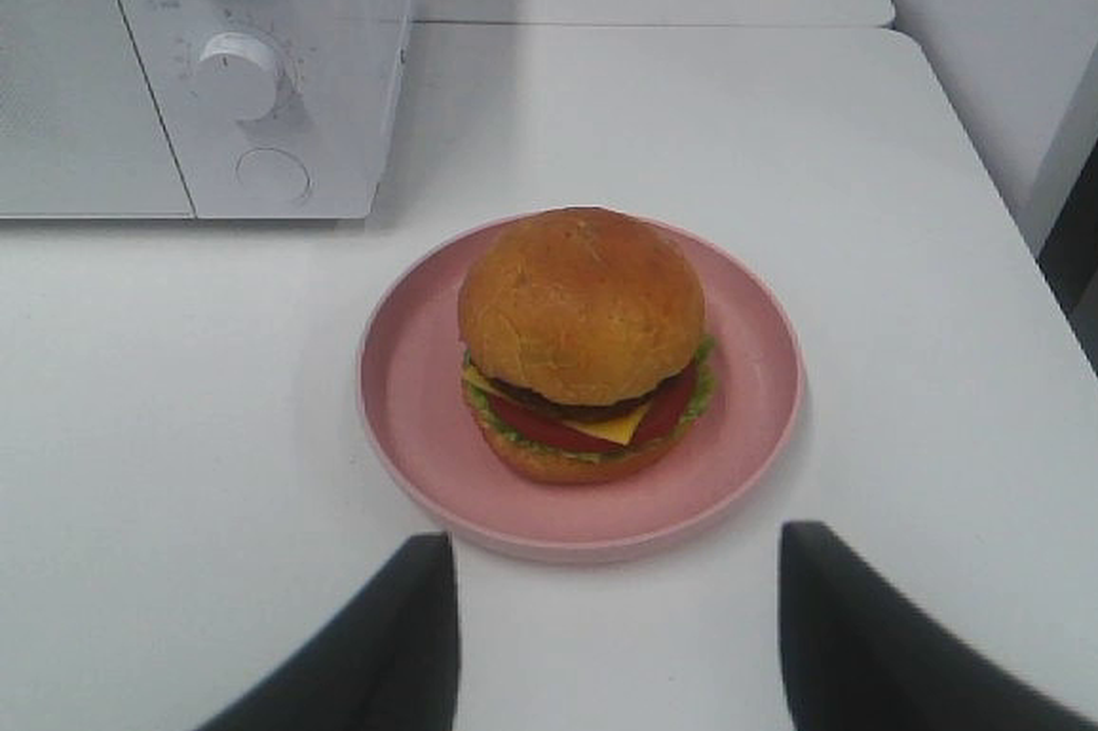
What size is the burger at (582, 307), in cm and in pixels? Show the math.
Actual size ≈ 11.5 cm
Edge pixels: (577, 207), (593, 480)
Size in pixels = sqrt((593 - 577)^2 + (480 - 207)^2) = 273 px
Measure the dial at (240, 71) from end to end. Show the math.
Actual size ≈ 3.9 cm
Edge pixels: (224, 113), (255, 36)
Size in pixels = sqrt((255 - 224)^2 + (113 - 36)^2) = 83 px
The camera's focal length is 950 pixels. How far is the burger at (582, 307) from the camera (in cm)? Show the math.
Distance from the camera = focal length * actual size / size in pixels = 950 * 11.5 / 273 = 40.0 cm
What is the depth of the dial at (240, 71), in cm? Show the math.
Distance from the camera = focal length * actual size / size in pixels = 950 * 3.9 / 83 = 44.6 cm
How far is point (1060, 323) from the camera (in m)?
0.507
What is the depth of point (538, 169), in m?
0.581
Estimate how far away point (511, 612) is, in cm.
38.1
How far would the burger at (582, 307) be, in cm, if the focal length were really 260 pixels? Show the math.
Distance from the camera = focal length * actual size / size in pixels = 260 * 11.5 / 273 = 11.0 cm
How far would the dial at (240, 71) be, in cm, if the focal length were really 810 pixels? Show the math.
Distance from the camera = focal length * actual size / size in pixels = 810 * 3.9 / 83 = 38.1 cm
